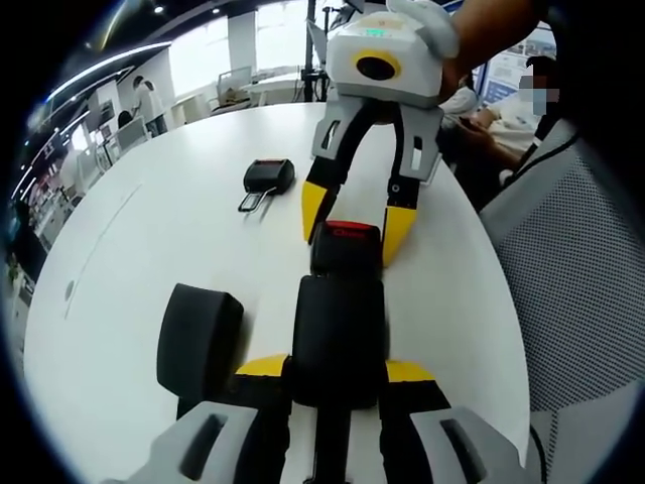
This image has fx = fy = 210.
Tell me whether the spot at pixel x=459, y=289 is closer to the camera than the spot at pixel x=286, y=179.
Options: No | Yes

Yes

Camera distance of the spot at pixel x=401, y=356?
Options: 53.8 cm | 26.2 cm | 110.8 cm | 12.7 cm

12.7 cm

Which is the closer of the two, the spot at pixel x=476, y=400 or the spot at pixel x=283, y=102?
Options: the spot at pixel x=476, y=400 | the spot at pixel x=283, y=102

the spot at pixel x=476, y=400

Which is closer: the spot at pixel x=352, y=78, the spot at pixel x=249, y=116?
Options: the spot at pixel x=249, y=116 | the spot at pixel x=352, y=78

the spot at pixel x=352, y=78

